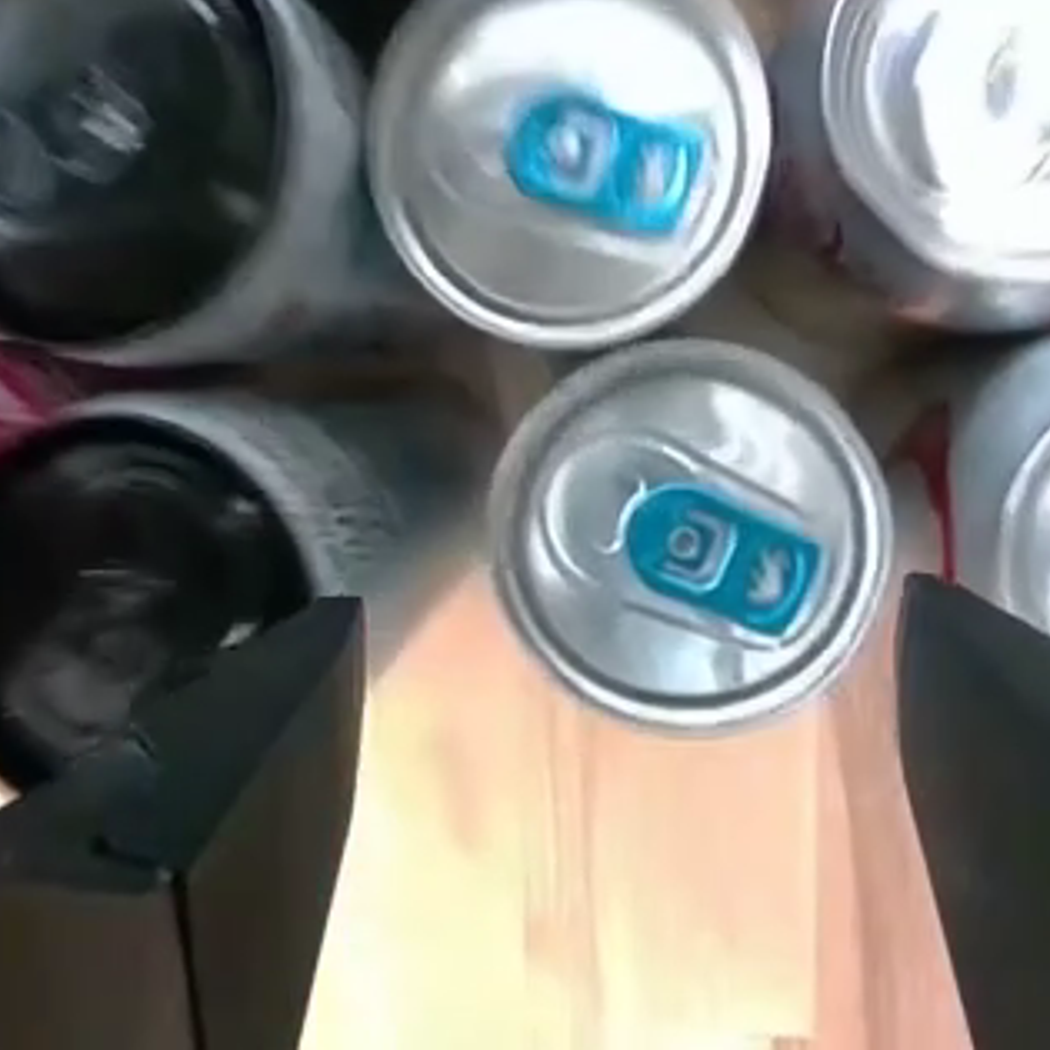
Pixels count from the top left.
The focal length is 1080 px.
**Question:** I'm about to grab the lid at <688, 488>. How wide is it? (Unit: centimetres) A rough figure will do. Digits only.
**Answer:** 5

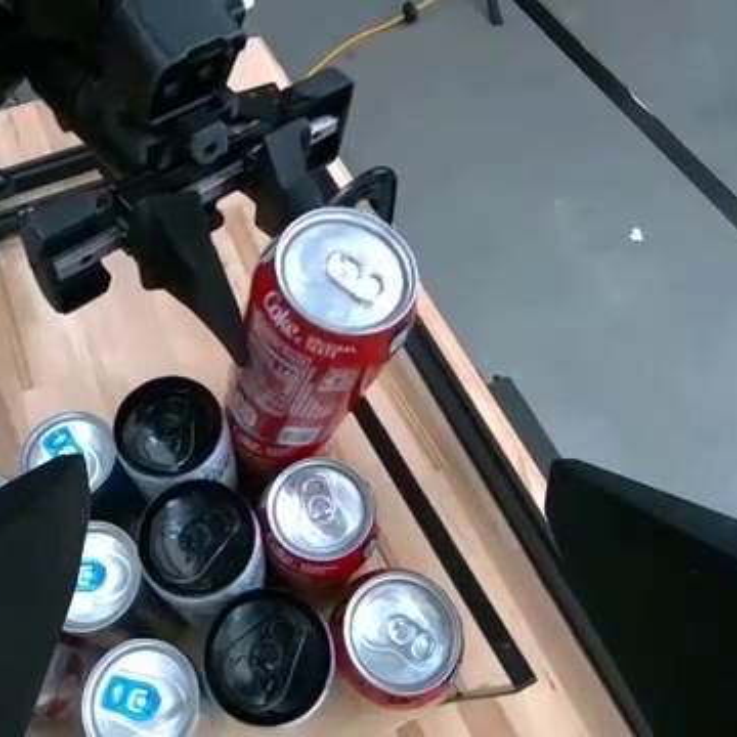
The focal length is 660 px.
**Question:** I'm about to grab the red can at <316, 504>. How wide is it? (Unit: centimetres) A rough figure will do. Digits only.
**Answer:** 6

